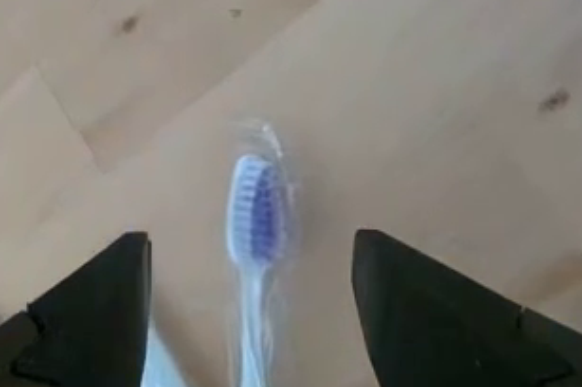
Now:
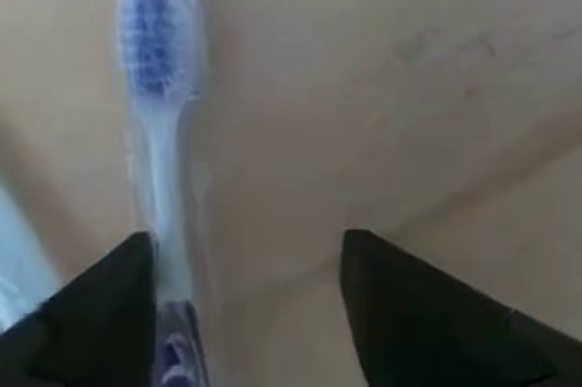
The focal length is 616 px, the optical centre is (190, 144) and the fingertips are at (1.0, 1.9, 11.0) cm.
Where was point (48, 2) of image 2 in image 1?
[182, 196]
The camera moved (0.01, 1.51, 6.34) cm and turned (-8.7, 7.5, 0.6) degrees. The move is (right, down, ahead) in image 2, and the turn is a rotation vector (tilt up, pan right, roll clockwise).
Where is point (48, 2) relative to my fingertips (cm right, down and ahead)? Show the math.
In image 1: (182, 196)
Lens distortion: small
With the camera's turn undone = (182, 196) rotated by (8.7, -7.5, -0.6) degrees = (101, 103)
Shift in y = 103 − 2 = 101 px
Pixels from centre = 103 − 144 = -41 px
Depth = (focal length × move down − pixels from centre × move ahead) ÷ shift = (616 × 1.51 − (-41) × 6.34) ÷ 101 = (930.16 − (-259.94)) ÷ 101 = 1190.1 ÷ 101 = 11.8 cm
Right of the camera = (x − centre x) × depth ÷ focal length = (48 − 190) × 11.8 ÷ 616 = -2.7 cm
Down from the camera = (y − centre y) × depth ÷ focal length = (2 − 144) × 11.8 ÷ 616 = -2.7 cm
Offset = (right, down, depth) − fingertips = (-2.7, -2.7, 11.8) − (1.0, 1.9, 11.0) = (-3.7, -4.6, 0.8) cm
Between the fingers? no
